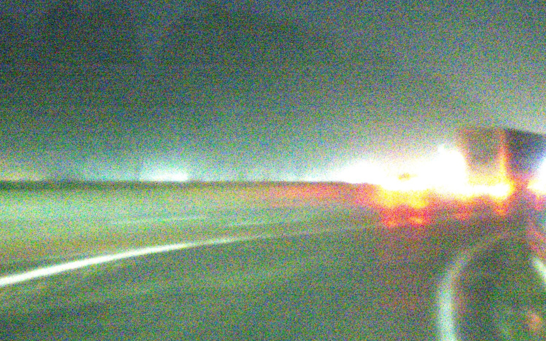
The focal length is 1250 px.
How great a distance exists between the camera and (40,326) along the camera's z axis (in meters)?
11.2

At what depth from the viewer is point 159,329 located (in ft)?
37.4

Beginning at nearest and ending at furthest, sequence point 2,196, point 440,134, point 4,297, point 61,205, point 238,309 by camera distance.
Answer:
point 238,309 < point 4,297 < point 2,196 < point 61,205 < point 440,134

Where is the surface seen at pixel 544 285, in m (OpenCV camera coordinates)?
(3.28, 1.38, 15.20)

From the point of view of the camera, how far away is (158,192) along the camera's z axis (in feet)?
159

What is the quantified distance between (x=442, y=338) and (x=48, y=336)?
3485mm

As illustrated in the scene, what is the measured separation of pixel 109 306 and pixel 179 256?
28.9 feet

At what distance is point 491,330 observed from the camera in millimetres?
12336

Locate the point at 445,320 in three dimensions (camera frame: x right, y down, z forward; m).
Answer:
(1.75, 1.51, 12.73)

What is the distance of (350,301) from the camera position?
1449 centimetres

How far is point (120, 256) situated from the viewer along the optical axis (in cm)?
1977

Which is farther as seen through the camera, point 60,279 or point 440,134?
point 440,134

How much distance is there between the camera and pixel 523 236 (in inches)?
522

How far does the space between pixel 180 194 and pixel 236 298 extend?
1405 inches

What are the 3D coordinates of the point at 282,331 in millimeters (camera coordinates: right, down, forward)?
(92, 1480, 11556)

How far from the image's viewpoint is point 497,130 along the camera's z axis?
2613 inches

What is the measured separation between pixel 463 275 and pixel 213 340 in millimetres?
8848

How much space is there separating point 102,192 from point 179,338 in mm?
33933

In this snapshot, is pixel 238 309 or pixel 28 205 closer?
pixel 238 309

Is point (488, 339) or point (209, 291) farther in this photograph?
point (209, 291)

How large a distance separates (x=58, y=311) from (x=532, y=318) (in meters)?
4.98

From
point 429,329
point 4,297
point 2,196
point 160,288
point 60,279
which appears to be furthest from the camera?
point 2,196

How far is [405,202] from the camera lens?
66.1 m
